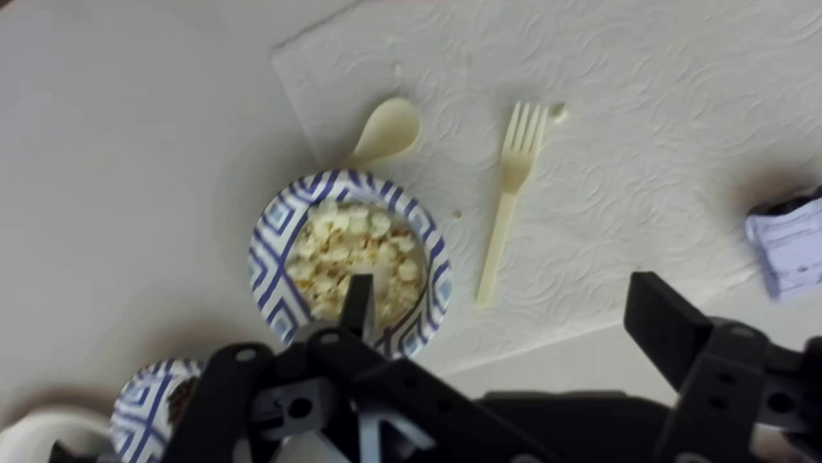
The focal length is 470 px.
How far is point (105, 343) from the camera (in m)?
0.43
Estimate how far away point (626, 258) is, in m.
0.33
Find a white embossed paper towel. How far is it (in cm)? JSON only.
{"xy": [686, 78], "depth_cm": 30.0}
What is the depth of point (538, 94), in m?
0.32
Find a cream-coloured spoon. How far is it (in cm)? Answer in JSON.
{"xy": [389, 136], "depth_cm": 33.5}
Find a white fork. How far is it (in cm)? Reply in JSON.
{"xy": [526, 127], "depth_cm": 32.3}
